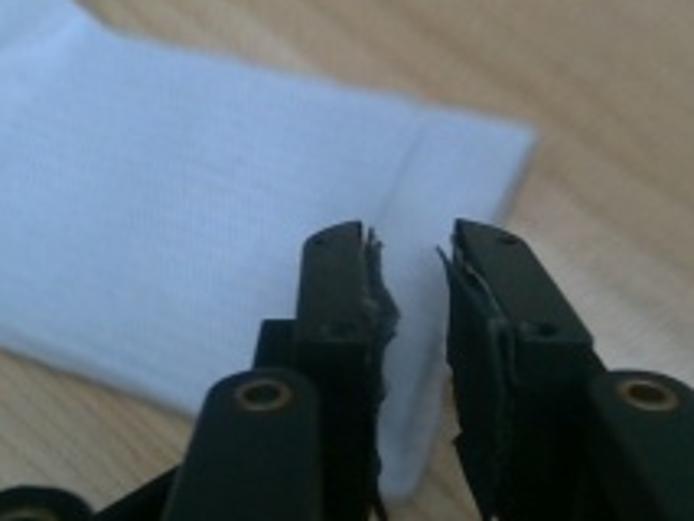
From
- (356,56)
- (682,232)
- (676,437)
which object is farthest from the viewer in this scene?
(356,56)

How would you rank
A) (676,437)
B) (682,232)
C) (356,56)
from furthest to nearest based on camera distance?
(356,56) → (682,232) → (676,437)

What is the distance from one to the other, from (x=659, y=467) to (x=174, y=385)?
8.9 centimetres

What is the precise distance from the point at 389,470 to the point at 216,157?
6.9 centimetres

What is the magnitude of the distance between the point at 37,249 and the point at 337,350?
0.088 meters

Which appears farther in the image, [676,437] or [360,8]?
[360,8]

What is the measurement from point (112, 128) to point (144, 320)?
0.139ft

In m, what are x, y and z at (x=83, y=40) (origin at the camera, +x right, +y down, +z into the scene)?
(-0.058, -0.049, 0.154)

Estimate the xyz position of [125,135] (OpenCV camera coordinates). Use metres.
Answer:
(-0.045, -0.026, 0.145)

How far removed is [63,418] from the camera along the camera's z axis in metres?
0.132

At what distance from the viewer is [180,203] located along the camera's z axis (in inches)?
5.42

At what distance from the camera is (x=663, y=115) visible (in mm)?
139

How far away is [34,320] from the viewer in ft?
0.444

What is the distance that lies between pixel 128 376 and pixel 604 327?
8.6 centimetres

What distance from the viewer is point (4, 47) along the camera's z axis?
6.25 inches

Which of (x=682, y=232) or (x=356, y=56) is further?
(x=356, y=56)

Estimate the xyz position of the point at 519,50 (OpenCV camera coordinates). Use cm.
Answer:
(3.6, -4.4, 14.8)

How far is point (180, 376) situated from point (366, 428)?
0.196 feet

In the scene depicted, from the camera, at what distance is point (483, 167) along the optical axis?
0.128 m

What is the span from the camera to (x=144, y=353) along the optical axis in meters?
0.130

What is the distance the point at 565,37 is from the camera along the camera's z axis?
0.148 metres

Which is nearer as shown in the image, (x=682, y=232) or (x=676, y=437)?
(x=676, y=437)

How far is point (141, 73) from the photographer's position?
150 mm
